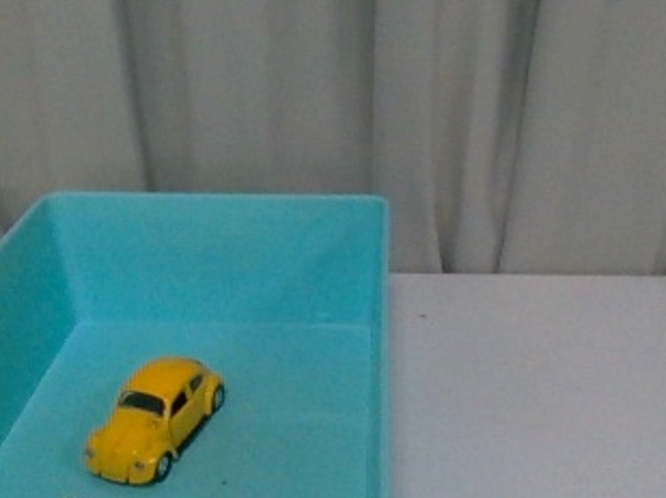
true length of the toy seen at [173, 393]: 3.3 inches.
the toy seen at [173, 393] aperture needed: 1.8 inches.
